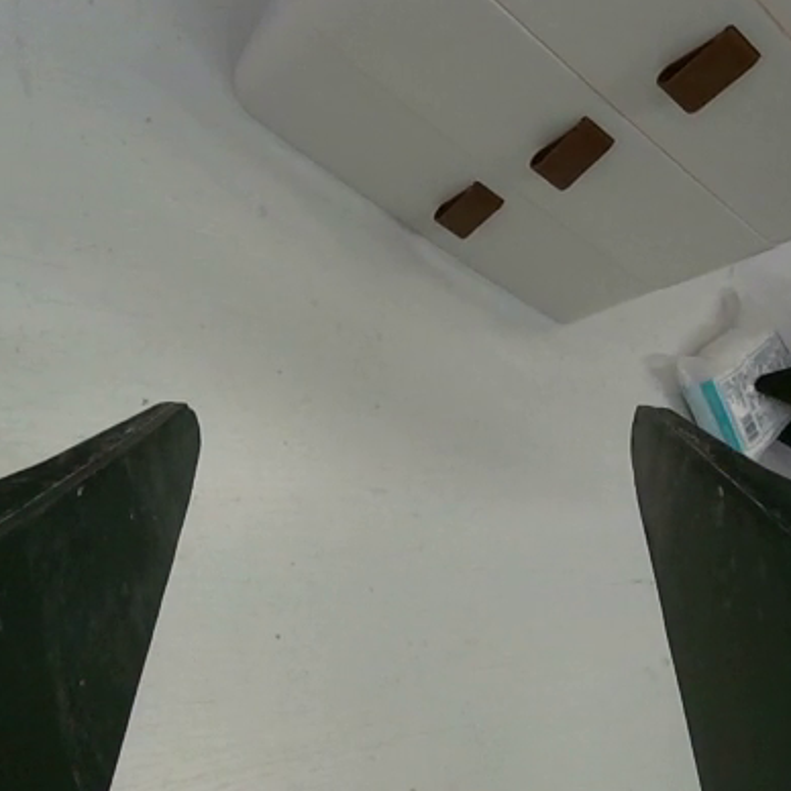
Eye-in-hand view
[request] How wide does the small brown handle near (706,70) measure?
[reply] ~2.1 cm
